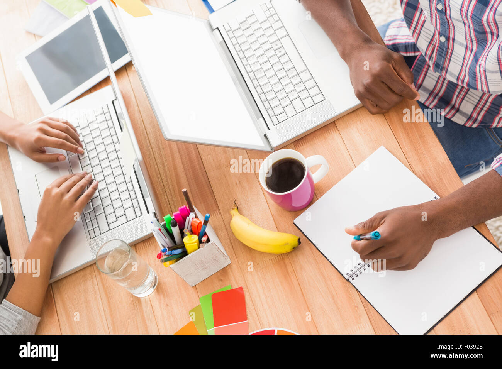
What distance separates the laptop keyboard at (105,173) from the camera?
Roughly 84.2 cm
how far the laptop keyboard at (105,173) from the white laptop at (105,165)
Roughly 1.5 cm
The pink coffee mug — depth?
Roughly 71.6 cm
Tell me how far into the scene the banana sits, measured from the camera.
Roughly 74.3 cm
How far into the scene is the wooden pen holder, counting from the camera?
Roughly 71.7 cm
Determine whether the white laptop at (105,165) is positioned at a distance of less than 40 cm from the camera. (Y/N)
N
